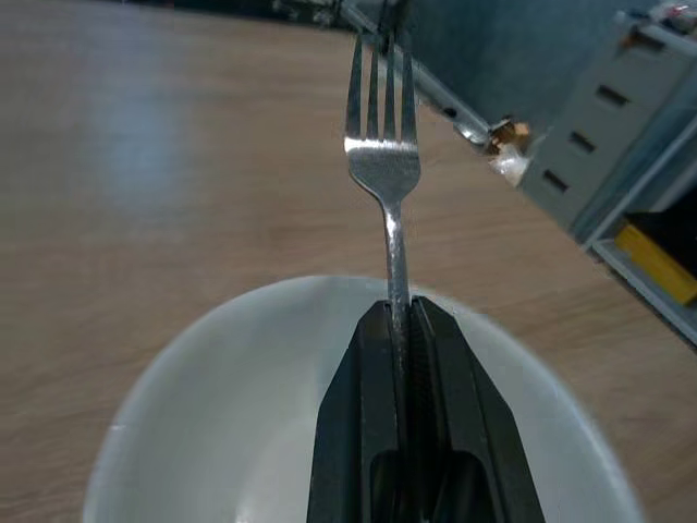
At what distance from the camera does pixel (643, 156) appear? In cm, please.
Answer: approx. 117.1 cm
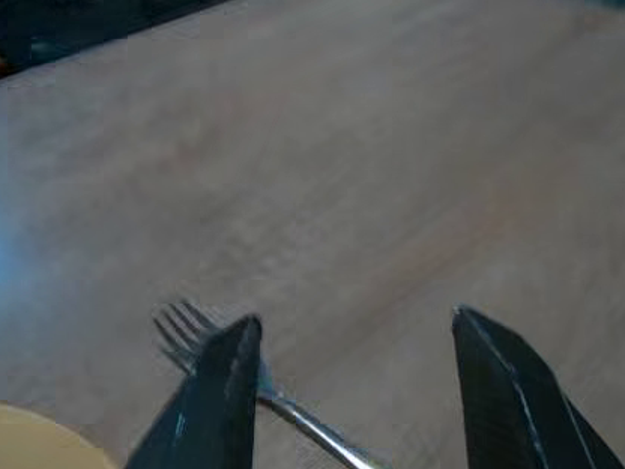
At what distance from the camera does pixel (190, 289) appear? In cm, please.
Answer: approx. 26.3 cm
